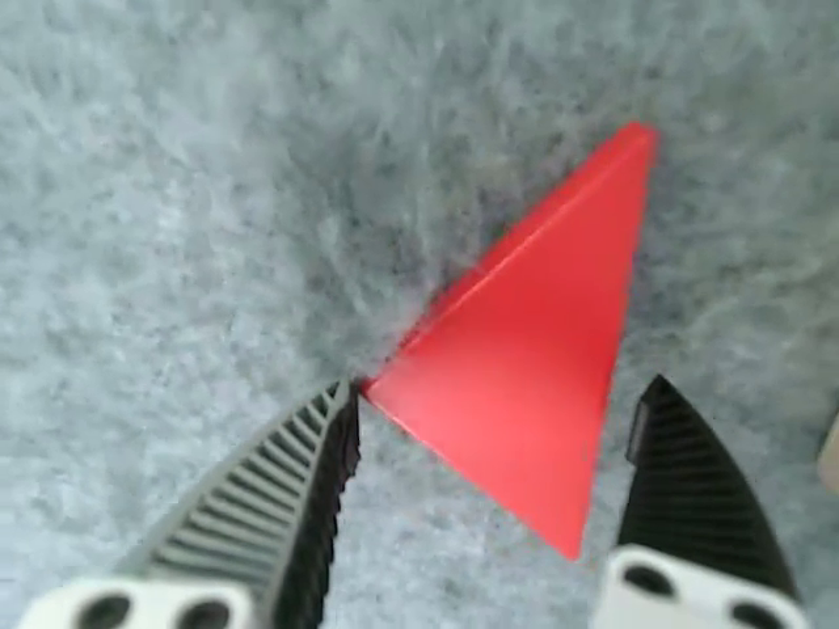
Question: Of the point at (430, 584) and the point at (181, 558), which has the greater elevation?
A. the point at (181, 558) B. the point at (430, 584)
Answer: A.

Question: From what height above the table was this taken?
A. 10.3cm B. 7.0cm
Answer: A.

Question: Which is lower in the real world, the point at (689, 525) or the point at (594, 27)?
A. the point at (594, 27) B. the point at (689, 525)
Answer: A.

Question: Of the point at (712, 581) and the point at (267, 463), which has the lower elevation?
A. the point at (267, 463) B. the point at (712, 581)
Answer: A.

